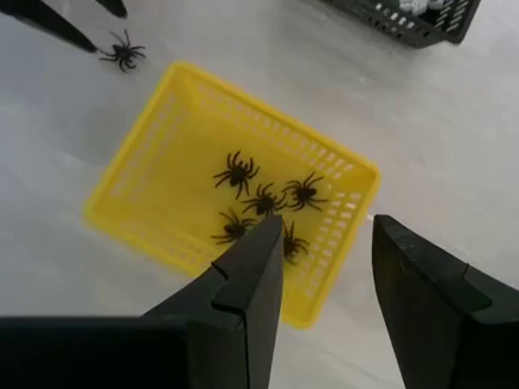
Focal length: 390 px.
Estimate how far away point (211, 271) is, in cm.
7.4
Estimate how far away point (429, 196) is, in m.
0.318
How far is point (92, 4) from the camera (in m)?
0.297
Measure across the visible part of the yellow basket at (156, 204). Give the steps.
True size ≈ 15.3 cm
Opposite edges: (126, 136), (347, 253)
Size in pixels = √((347 - 126)² + (253 - 136)²) = 250 px
